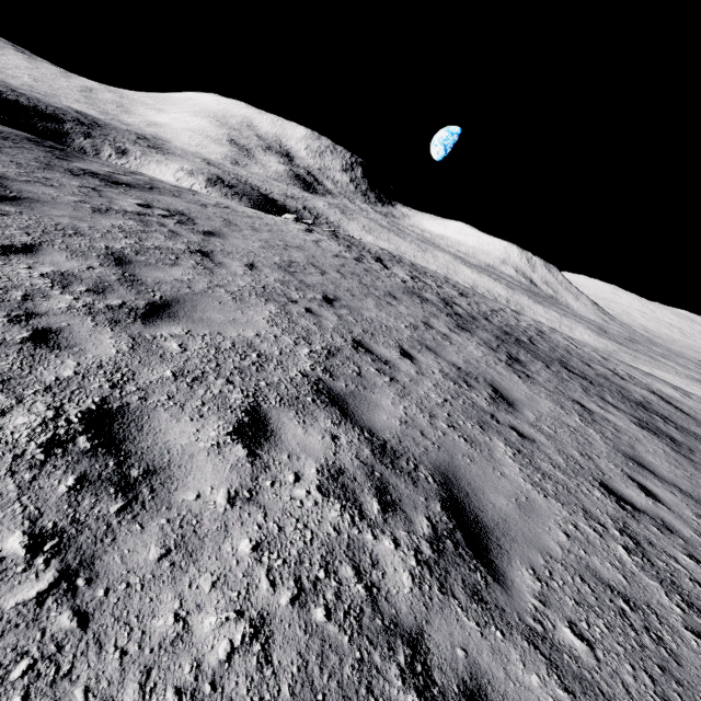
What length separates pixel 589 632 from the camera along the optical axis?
2.40 metres

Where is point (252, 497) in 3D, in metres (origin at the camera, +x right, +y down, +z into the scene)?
(-0.66, 0.99, 2.34)

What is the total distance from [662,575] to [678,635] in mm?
788

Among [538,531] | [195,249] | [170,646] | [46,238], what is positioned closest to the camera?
[170,646]

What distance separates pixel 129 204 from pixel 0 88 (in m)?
105

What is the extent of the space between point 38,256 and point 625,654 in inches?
274

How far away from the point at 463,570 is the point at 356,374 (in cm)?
276

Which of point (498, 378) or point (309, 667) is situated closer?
point (309, 667)

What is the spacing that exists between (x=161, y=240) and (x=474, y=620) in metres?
7.82

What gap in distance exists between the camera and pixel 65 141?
238 ft

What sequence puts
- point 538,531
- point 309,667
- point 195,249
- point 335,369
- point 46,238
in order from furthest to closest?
point 195,249 → point 46,238 → point 335,369 → point 538,531 → point 309,667

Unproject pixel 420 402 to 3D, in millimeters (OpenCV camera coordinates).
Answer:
(957, 716, 4820)

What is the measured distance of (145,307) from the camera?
14.1 ft

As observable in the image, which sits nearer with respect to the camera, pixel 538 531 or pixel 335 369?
pixel 538 531

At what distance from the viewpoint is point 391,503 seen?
9.12 ft

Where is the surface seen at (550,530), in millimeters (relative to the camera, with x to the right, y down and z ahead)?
(1885, 1699, 3305)

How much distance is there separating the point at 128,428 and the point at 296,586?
5.20 ft

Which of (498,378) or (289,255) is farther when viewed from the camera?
(289,255)

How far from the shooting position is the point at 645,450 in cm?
695

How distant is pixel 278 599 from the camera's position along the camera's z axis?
183 centimetres

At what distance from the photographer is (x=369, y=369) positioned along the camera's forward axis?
518cm

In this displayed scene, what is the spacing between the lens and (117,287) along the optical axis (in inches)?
178

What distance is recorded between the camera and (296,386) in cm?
390
